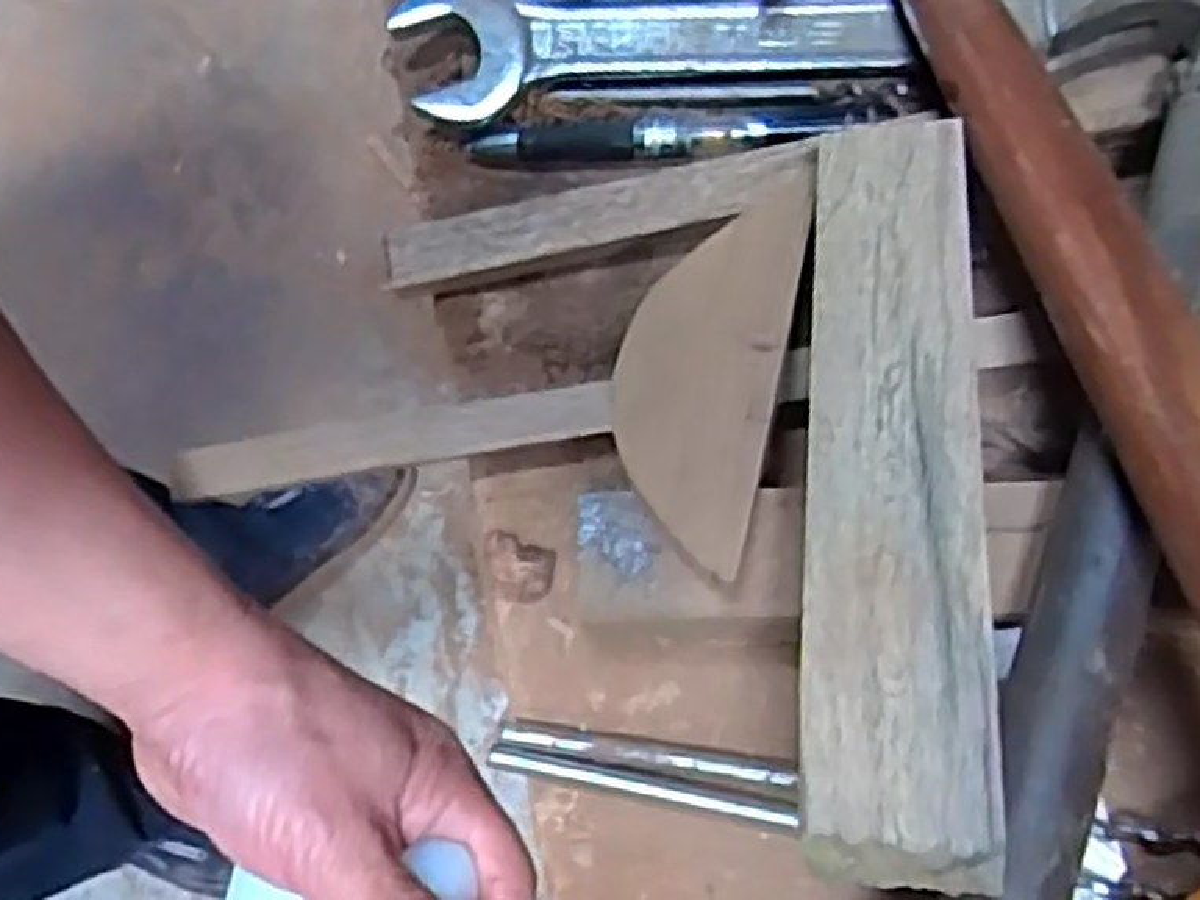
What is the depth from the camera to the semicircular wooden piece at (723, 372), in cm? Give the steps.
Edge pixels: (803, 166), (714, 579)
True span across the view ≈ 12.0 cm
Apparent span = sqrt((803 - 714)^2 + (579 - 166)^2) = 422 px
Focal length ≈ 1180 px
Depth = focal length * true span / apparent span = 1180 * 12.0 / 422 = 33.6 cm
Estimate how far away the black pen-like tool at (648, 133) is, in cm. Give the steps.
Edge pixels: (488, 133), (877, 120)
True span across the view ≈ 12.7 cm
Apparent span = sqrt((877 - 488)^2 + (133 - 120)^2) = 389 px
Depth = focal length * true span / apparent span = 1180 * 12.7 / 389 = 38.5 cm
